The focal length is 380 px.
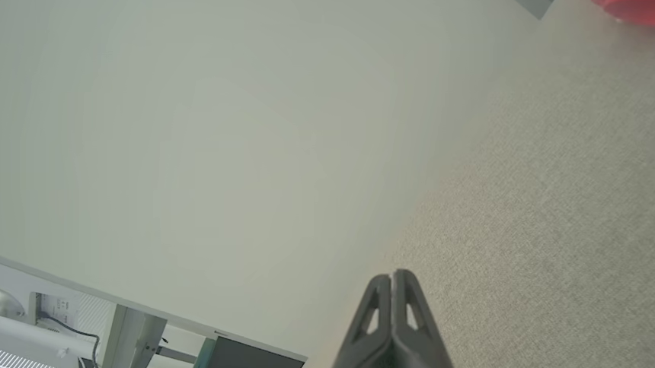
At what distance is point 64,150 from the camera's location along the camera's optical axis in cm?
80.7

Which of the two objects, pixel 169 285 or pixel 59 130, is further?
pixel 169 285

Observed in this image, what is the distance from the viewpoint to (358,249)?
84.8 centimetres

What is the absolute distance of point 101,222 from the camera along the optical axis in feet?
2.865

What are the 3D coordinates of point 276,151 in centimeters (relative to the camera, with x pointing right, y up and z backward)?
(-9.5, 5.9, -77.7)

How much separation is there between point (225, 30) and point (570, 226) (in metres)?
0.654

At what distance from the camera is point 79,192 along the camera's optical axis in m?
0.843

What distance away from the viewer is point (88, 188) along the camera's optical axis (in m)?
0.840

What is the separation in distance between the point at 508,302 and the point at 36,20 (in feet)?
2.738

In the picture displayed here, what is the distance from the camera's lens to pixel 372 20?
66.7cm

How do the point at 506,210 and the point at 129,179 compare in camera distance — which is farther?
the point at 129,179

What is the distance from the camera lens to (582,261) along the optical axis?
0.173 m

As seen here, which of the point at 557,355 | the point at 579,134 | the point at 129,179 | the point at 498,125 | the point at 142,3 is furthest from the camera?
the point at 129,179

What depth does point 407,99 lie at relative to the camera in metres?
0.705

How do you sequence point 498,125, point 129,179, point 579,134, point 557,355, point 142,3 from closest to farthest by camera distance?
point 557,355
point 579,134
point 498,125
point 142,3
point 129,179

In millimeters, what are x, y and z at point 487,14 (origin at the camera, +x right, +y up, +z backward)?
(263, 279, -635)

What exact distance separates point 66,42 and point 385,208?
0.619 meters

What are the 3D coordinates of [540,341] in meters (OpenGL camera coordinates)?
(0.111, -0.082, -0.172)

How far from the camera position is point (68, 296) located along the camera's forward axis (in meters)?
1.114

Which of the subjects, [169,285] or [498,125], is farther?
[169,285]

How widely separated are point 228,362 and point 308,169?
117.4cm

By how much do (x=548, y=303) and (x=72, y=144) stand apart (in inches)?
34.17

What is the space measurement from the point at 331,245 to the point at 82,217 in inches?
20.57
